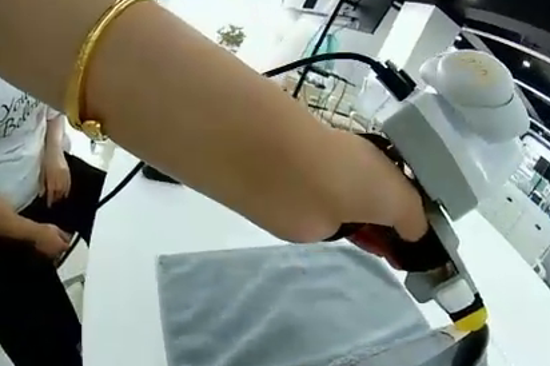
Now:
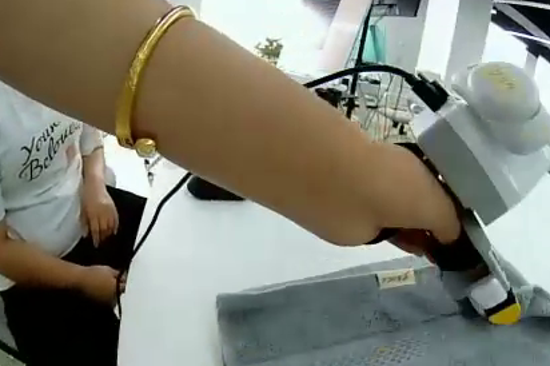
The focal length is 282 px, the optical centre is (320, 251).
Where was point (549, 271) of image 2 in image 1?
hidden
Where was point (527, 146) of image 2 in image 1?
moved
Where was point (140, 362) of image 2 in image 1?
[101, 291]
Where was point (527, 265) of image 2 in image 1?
hidden
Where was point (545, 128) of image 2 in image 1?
moved
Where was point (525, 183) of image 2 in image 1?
moved
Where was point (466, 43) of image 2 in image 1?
[422, 63]
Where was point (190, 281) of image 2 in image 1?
[139, 238]
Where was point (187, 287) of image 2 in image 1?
[137, 243]
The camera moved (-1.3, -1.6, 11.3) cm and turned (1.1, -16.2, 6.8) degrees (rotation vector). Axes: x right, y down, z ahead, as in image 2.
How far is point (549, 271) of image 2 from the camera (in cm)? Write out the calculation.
Same point in image 1: hidden, so can't triangulate
Depth by eye ≈ 31.6 cm
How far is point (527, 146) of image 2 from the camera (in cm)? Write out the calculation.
Same point in image 1: it moved, so can't triangulate
Depth by eye ≈ 10.5 cm
